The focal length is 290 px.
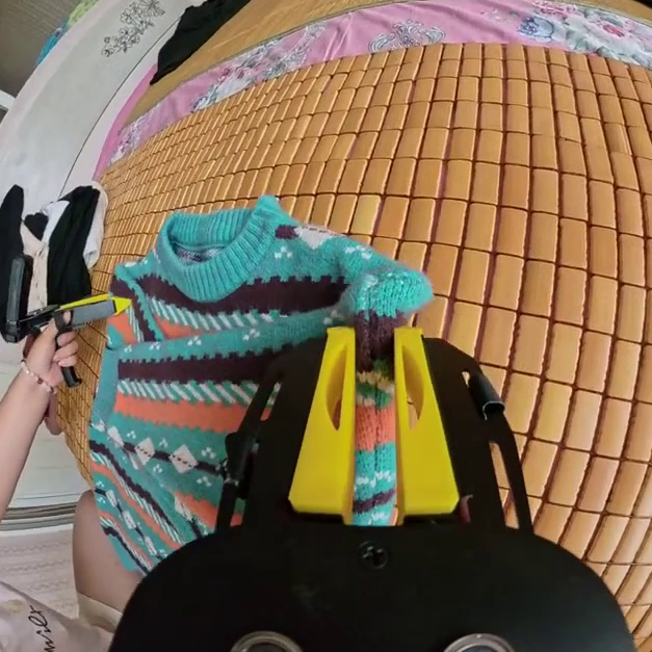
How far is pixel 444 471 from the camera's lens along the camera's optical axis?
0.200ft

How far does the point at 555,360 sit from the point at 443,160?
6.60 inches

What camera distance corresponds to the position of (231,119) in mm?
368

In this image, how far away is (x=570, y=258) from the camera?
0.451 feet

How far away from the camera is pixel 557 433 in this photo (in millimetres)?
126

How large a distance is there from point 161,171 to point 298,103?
0.306 m

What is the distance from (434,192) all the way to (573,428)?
0.609ft

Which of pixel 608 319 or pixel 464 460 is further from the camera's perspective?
pixel 608 319

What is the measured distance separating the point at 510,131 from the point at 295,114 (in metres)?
0.236

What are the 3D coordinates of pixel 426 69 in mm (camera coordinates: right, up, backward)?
(91, 266, -218)

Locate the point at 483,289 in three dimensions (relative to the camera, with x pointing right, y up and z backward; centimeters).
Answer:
(9.8, 2.3, -16.4)

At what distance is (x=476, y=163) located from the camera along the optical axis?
179 millimetres

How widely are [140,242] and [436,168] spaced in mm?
441

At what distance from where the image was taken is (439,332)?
0.174 meters

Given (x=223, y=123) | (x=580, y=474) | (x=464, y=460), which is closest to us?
(x=464, y=460)

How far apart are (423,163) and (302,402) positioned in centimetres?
20.6

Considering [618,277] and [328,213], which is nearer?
[618,277]

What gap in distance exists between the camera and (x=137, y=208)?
1.514ft

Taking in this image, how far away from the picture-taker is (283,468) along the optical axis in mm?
68

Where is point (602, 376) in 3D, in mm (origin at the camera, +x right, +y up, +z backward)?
(159, -30, -117)

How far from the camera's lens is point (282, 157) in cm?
28.2

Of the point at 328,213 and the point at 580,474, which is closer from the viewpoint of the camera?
the point at 580,474

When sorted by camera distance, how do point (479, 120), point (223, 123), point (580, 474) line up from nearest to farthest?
point (580, 474), point (479, 120), point (223, 123)
